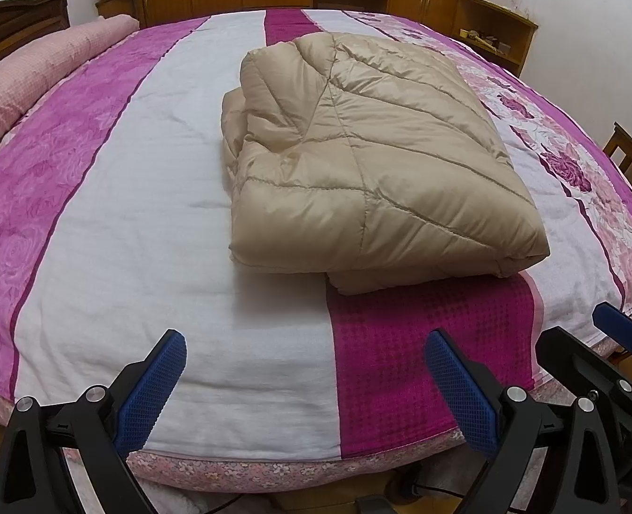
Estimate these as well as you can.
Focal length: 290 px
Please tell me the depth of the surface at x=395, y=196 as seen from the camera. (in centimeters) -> approx. 15.3 centimeters
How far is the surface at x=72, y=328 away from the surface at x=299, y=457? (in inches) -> approx. 7.9 inches
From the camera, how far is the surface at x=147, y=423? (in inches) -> approx. 2.7 inches
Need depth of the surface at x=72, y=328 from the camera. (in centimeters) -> approx. 16.8 centimeters
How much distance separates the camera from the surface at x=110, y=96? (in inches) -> approx. 16.8 inches
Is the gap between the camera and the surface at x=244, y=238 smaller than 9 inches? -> yes
